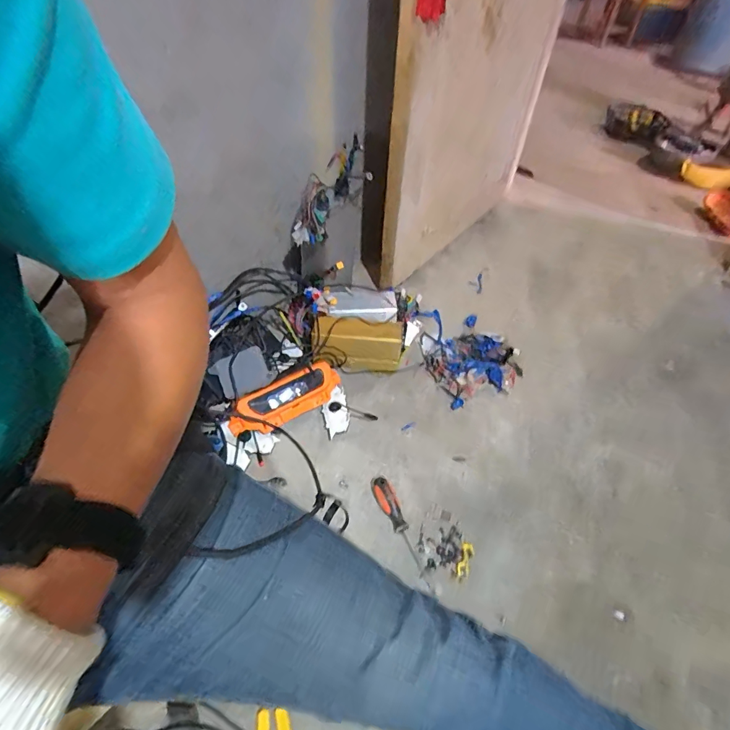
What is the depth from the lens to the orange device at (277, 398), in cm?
90.6
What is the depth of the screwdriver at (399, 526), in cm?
80.0
